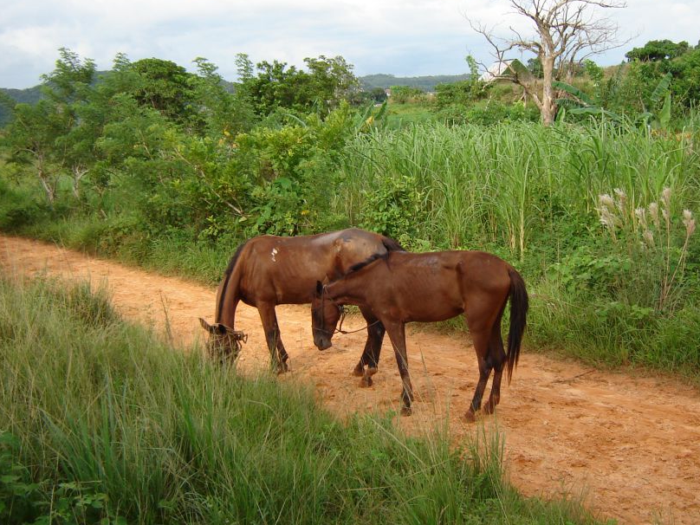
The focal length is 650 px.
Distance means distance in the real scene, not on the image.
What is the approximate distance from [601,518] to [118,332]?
3584 millimetres

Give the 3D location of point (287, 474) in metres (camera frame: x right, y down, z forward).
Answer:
(-0.32, 1.07, 3.31)

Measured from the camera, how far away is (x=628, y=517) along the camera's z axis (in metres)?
3.59

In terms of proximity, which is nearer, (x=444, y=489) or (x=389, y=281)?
(x=444, y=489)

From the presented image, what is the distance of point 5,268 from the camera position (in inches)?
344

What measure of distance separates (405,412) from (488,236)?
398 cm

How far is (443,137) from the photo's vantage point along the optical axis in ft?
31.7

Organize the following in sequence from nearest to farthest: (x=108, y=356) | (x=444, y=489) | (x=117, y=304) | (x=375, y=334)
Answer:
(x=444, y=489), (x=108, y=356), (x=375, y=334), (x=117, y=304)

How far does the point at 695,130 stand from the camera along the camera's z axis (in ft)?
28.2

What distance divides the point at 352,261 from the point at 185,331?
2391 mm

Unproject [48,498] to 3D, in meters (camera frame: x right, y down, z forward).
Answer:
(-1.38, 1.08, 3.03)

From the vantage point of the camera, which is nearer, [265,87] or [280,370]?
[280,370]

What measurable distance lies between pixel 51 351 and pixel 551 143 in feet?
22.4

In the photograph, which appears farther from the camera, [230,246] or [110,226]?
[110,226]

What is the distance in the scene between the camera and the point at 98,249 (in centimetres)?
1145

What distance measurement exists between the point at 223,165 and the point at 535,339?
530 cm

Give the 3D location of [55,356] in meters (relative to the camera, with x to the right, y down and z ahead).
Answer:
(-1.85, 0.59, 4.10)

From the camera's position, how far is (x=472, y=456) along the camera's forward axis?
3618 mm

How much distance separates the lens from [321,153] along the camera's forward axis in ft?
31.1

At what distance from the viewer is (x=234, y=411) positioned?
3.96 m

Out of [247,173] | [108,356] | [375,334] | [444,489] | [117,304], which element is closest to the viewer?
[444,489]

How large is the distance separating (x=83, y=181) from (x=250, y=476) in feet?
39.3

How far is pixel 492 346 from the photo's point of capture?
4.88 metres
